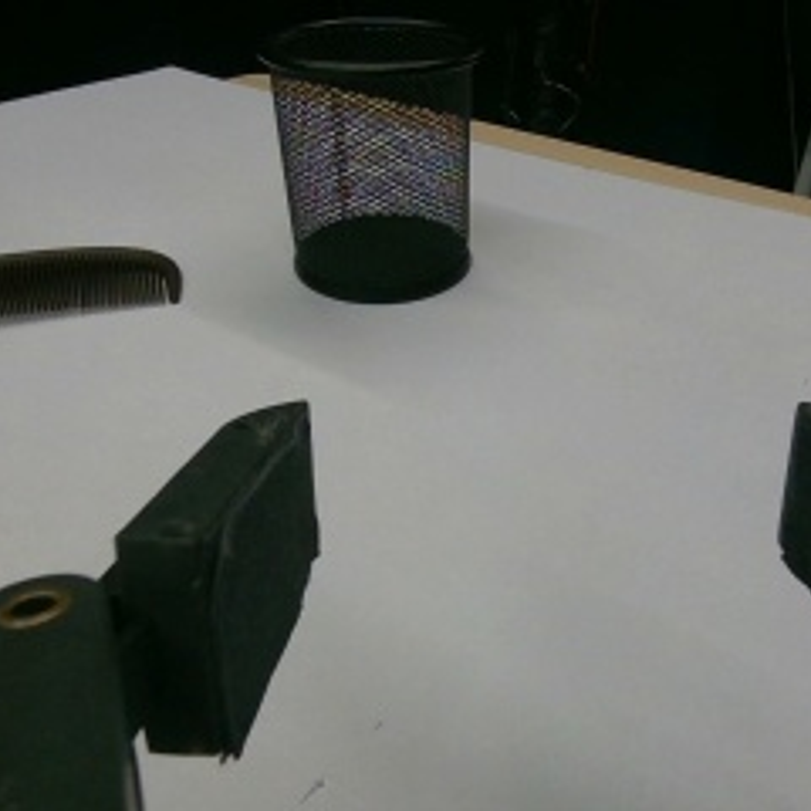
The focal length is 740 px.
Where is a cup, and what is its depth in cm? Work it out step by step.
Pixel: (373, 160)
Edge pixels: (282, 160), (468, 160)
Size in the image = 468 − 282 = 186 px
Physical size ≈ 7.6 cm
Distance = focal length × physical size ÷ size in the image = 740 × 7.6 ÷ 186 = 30.2 cm
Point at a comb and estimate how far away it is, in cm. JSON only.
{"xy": [25, 285], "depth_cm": 31.1}
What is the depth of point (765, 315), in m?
0.32
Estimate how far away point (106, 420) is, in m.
0.25
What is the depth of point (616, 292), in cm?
33.4
